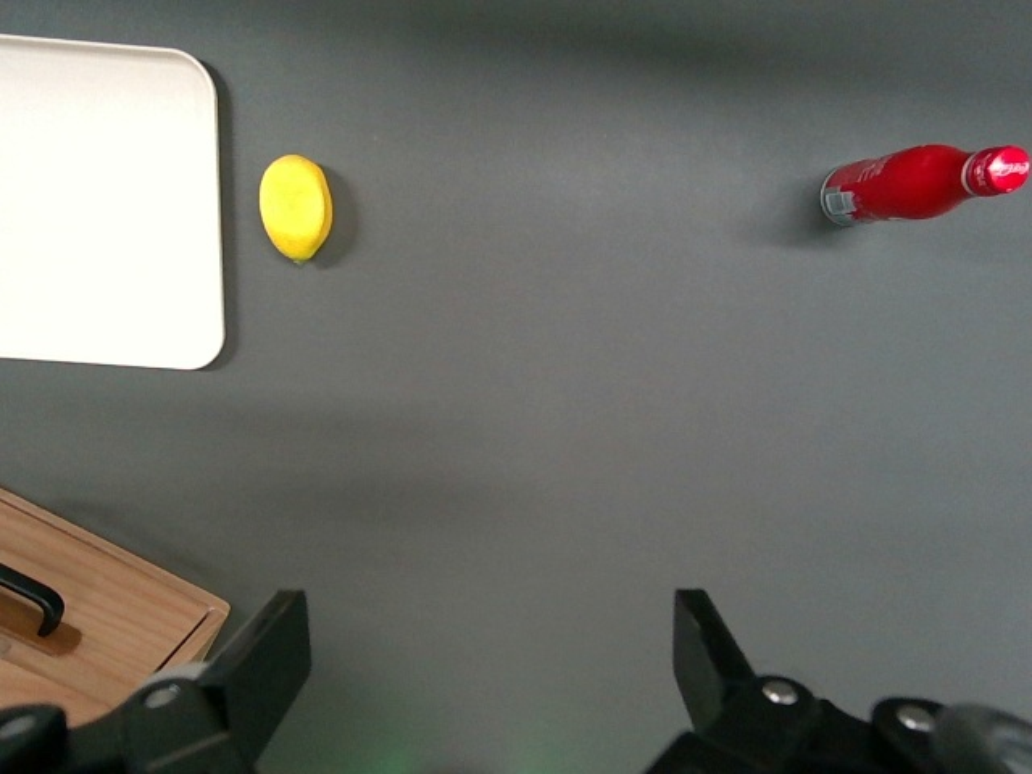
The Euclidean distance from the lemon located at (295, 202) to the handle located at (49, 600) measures 0.369 metres.
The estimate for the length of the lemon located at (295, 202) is 0.085 metres.
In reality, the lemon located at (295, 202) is 0.057 metres wide.
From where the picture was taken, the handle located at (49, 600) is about 0.481 metres away.
